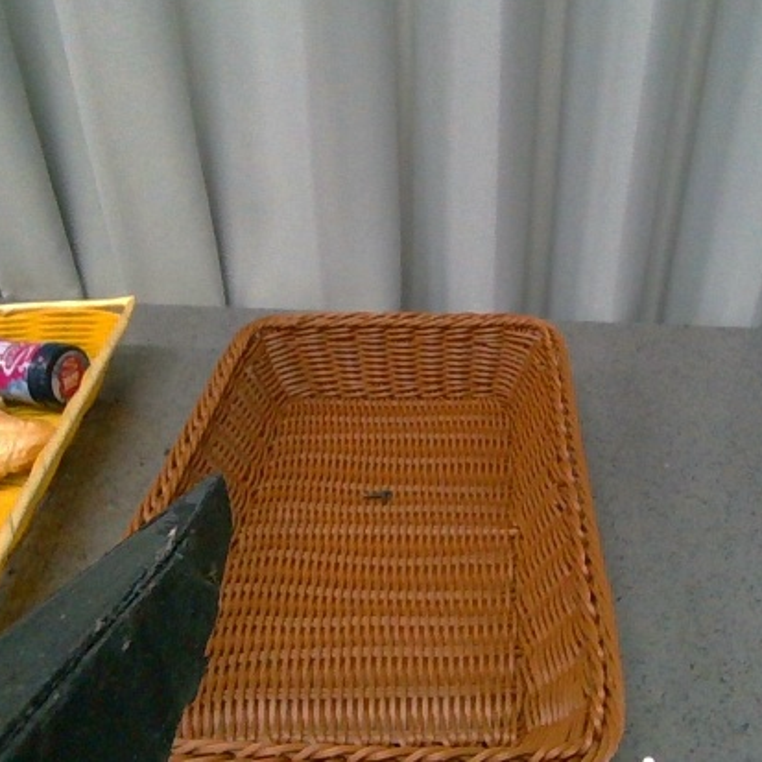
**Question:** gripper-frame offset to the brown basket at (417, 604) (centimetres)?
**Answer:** You'd move 3.1 cm to the left, 26.3 cm down and 19.7 cm forward.

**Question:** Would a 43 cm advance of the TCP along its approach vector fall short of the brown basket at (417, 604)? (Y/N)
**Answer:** N

